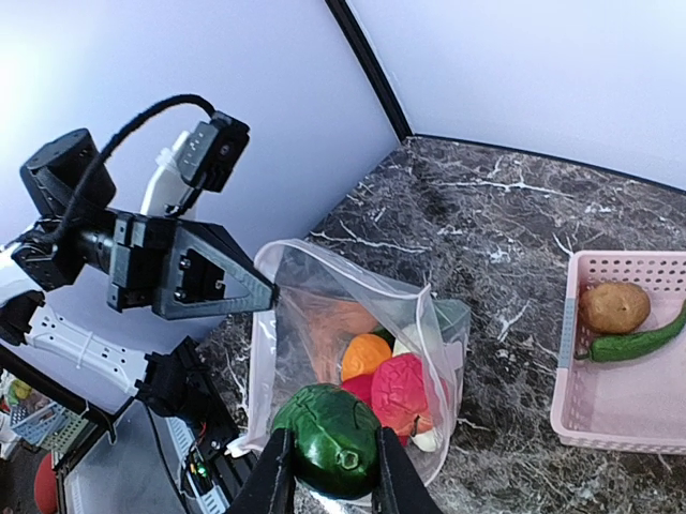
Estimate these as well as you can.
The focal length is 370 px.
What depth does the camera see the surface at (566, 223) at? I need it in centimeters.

about 47.7 centimeters

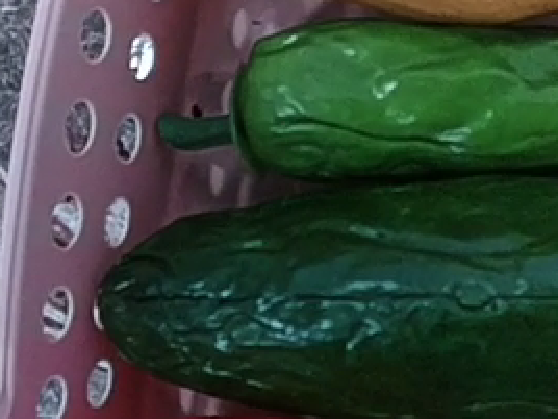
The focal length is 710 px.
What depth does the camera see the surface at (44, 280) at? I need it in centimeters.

about 10.2 centimeters

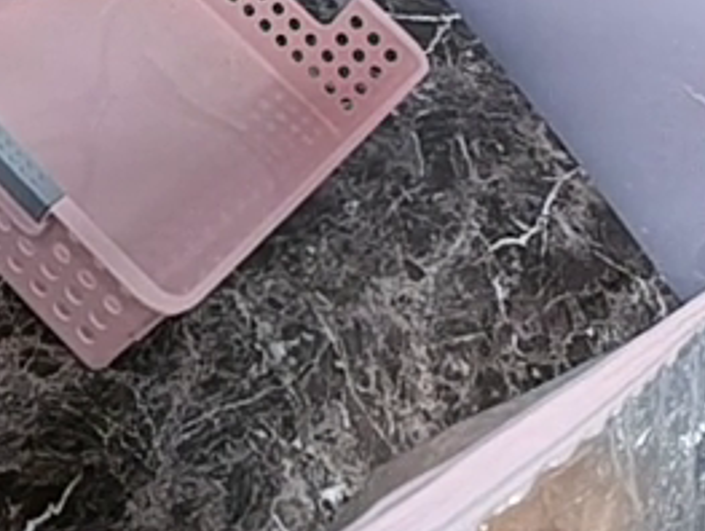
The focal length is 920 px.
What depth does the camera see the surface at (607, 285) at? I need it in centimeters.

about 72.1 centimeters

